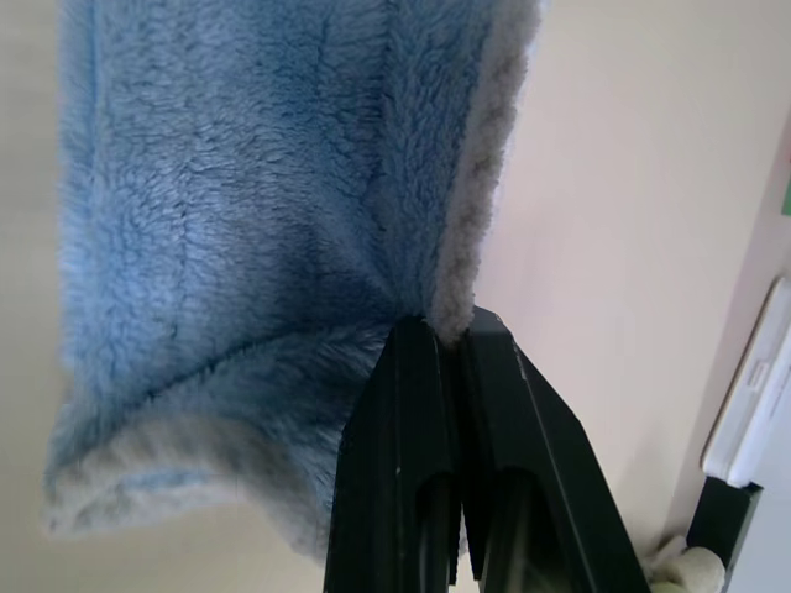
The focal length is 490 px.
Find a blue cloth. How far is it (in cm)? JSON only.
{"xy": [246, 210], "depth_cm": 9.2}
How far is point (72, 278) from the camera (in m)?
0.082
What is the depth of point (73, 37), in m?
0.073
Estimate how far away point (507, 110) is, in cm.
7.5
